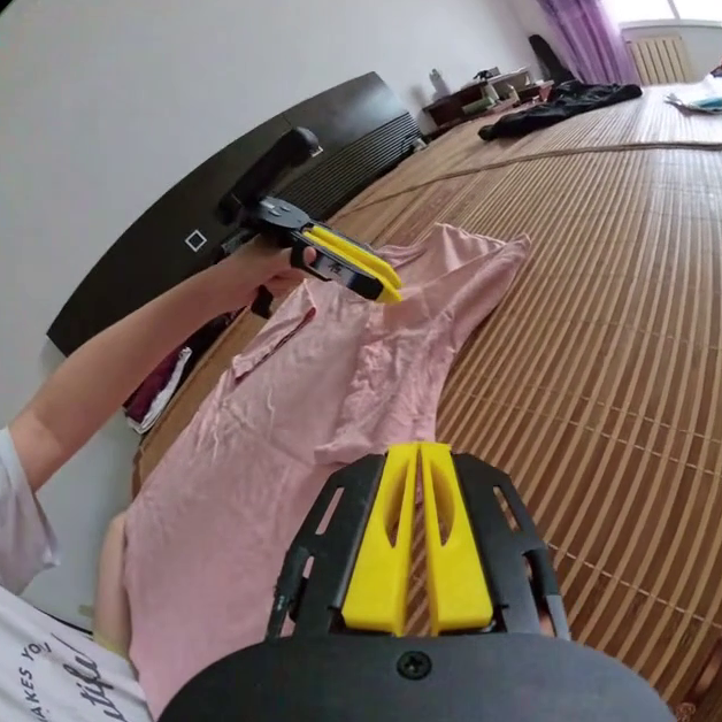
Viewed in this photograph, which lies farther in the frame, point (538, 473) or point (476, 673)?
point (538, 473)

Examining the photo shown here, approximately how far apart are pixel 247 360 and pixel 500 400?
62.1 centimetres

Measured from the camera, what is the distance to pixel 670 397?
0.519 ft

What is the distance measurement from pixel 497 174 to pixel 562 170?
180 millimetres

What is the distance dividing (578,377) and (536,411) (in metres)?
0.045

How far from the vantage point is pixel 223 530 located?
388mm

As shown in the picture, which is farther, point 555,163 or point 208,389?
point 208,389

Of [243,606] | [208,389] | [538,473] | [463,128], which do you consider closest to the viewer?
[538,473]

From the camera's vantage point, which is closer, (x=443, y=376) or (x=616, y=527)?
(x=616, y=527)

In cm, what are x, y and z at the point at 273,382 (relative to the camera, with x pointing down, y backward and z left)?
(3.5, -57.2, 15.7)

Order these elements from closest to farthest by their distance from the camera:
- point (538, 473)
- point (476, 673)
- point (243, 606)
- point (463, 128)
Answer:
point (476, 673) < point (538, 473) < point (243, 606) < point (463, 128)

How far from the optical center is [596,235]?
0.311 meters

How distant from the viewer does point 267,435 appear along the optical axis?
465 millimetres

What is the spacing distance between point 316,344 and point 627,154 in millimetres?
663

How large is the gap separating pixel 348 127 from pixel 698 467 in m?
2.269

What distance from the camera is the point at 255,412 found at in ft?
1.772

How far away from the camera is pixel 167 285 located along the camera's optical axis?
4.973 ft

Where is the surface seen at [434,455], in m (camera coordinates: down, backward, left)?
(0.031, -0.101, -0.024)

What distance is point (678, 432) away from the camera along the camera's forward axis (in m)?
0.141

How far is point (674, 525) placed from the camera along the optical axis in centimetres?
11.1

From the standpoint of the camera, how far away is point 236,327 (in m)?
1.105

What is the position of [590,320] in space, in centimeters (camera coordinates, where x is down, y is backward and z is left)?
(-4.4, -24.5, -20.4)

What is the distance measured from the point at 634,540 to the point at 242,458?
492mm
